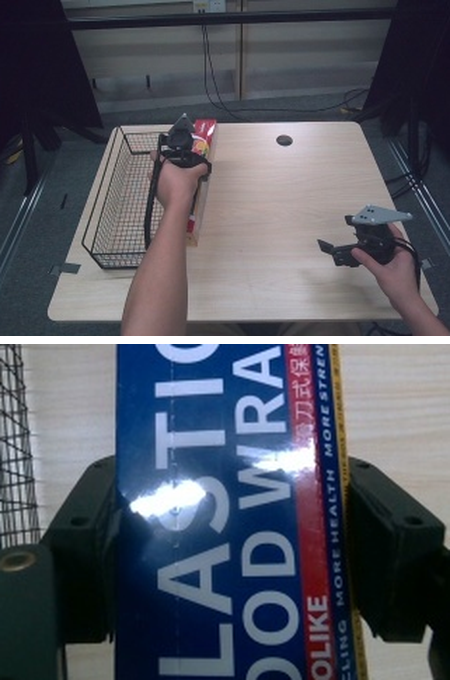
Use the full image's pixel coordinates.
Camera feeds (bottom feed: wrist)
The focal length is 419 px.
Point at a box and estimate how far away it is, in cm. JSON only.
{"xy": [227, 458], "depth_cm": 8.3}
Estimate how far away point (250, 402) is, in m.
0.085
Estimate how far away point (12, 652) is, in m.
0.050
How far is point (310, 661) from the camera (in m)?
0.076
